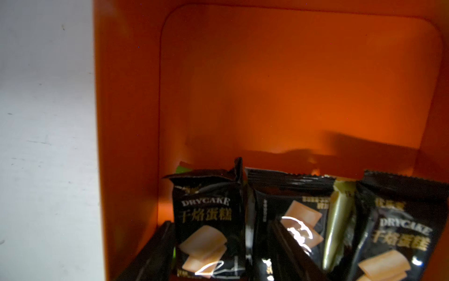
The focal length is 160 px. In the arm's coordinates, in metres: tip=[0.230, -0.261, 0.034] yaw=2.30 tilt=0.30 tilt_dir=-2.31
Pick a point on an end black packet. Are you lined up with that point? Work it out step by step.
End black packet: pixel (209, 219)
Spot straight below the gripper: (222, 226)
Gap right in the picture ≈ -0.007 m
Gap up in the picture ≈ 0.007 m
Picture right, in the arm's axes = (cos(yaw), sin(yaw)) = (cos(2.30), sin(2.30)) = (-0.666, 0.746)
Picture up, in the arm's axes = (-sin(yaw), cos(yaw)) = (-0.746, -0.666)
Move = gap right · picture right + gap up · picture up = -0.007 · (-0.666, 0.746) + 0.007 · (-0.746, -0.666) = (-0.001, -0.010) m
New position = tip + move = (0.230, -0.261) + (-0.001, -0.010) = (0.229, -0.271) m
Length of the move = √((-0.001)² + (-0.010)²) = 0.010 m
Lined up (within 0.02 m)? 0.010 < 0.02, so yes
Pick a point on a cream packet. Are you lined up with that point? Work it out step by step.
Cream packet: pixel (339, 219)
Spot straight below the gripper: (222, 226)
Gap right in the picture ≈ 0.066 m
Gap up in the picture ≈ 0.008 m
Picture right, in the arm's axes = (cos(yaw), sin(yaw)) = (cos(2.30), sin(2.30)) = (-0.666, 0.746)
Picture up, in the arm's axes = (-sin(yaw), cos(yaw)) = (-0.746, -0.666)
Move = gap right · picture right + gap up · picture up = 0.066 · (-0.666, 0.746) + 0.008 · (-0.746, -0.666) = (-0.050, 0.044) m
New position = tip + move = (0.230, -0.261) + (-0.050, 0.044) = (0.180, -0.217) m
Length of the move = √((-0.050)² + 0.044²) = 0.067 m
Lined up (within 0.02 m)? 0.067 ≥ 0.02, so no
